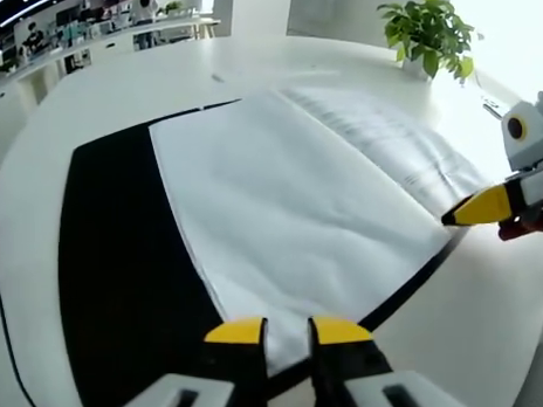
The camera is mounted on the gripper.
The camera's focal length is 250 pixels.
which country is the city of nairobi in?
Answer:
kenya
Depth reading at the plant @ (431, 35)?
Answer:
around 54 centimeters
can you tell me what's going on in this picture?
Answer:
a robot gripper with yellow-tipped fingers is over a white table with a large white sheet lying partly on something flat and black, with another gripper reaching in from the right.
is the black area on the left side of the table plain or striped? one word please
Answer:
plain
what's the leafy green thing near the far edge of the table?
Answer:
a potted plant
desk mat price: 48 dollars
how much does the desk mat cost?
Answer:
the desk mat costs 48 dollars.
